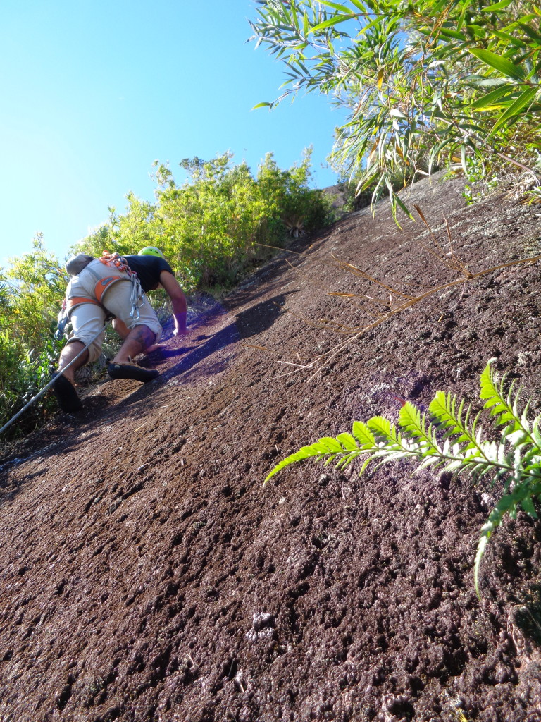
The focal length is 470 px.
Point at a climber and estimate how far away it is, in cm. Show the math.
Location: (125, 308)
Edges: (61, 408), (153, 246)
Size in the image = √((153 - 61)² + (408 - 246)²) = 186 px
Real size ≈ 98.0 cm
Distance = focal length · real size / size in the image = 470 · 98.0 / 186 = 247.6 cm
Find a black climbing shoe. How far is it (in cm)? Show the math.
Location: (131, 371)
Edges: (107, 368), (158, 375)
Size in the image = √((158 - 107)² + (375 - 368)²) = 51 px
Real size ≈ 23.2 cm
Distance = focal length · real size / size in the image = 470 · 23.2 / 51 = 213.8 cm
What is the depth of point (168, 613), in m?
0.898
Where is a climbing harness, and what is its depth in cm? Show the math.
Location: (101, 288)
Edges: (58, 314), (133, 271)
Size in the image = √((133 - 58)² + (314 - 271)²) = 86 px
Real size ≈ 45.9 cm
Distance = focal length · real size / size in the image = 470 · 45.9 / 86 = 250.8 cm
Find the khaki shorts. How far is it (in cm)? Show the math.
Location: (113, 304)
Edges: (67, 292), (160, 326)
Size in the image = √((160 - 67)² + (326 - 292)²) = 99 px
Real size ≈ 51.8 cm
Distance = focal length · real size / size in the image = 470 · 51.8 / 99 = 245.9 cm
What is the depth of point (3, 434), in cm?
217.1
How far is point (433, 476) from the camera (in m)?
0.888
